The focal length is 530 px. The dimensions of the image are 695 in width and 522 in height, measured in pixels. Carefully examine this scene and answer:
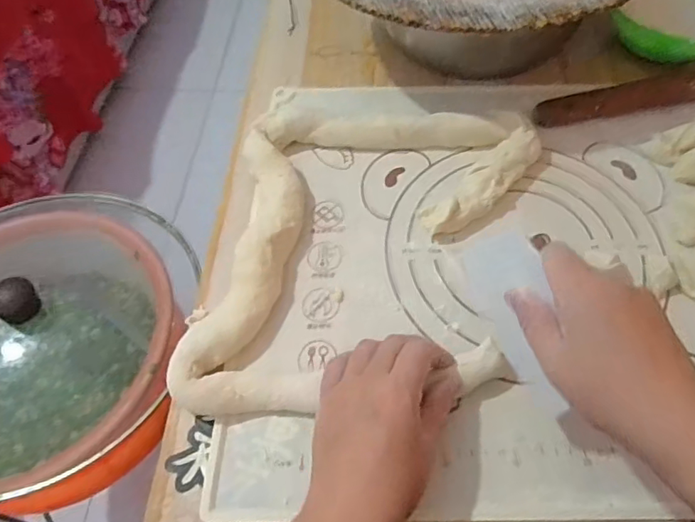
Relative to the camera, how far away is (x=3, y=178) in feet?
3.180

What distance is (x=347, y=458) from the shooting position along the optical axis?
320mm

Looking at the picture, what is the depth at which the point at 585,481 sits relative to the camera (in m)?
0.356

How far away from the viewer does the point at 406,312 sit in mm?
427

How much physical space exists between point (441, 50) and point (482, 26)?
0.464 feet

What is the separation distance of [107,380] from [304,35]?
1.412 ft

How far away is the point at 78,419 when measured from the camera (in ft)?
1.938

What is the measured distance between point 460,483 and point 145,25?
135.6 cm

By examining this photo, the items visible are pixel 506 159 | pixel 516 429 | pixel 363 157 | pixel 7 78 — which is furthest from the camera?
pixel 7 78

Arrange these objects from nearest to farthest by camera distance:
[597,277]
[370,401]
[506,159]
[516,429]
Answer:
[597,277], [370,401], [516,429], [506,159]

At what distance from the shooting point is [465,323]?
417mm

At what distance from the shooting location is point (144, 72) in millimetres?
1421

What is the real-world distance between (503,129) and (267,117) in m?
0.226

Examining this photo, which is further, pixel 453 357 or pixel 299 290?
pixel 299 290

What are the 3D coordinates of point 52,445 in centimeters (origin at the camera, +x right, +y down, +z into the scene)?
(-29.1, 18.0, 57.9)

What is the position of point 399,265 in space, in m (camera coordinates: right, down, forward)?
(0.045, 0.002, 0.446)

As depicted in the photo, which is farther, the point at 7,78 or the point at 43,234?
the point at 7,78

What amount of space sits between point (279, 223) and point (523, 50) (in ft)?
1.076

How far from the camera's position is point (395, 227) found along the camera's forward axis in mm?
463

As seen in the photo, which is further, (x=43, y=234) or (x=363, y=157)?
(x=43, y=234)

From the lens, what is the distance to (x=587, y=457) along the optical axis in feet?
1.193

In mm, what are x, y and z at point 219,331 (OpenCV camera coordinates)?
(-93, 50, 410)

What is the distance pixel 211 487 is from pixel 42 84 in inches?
38.58
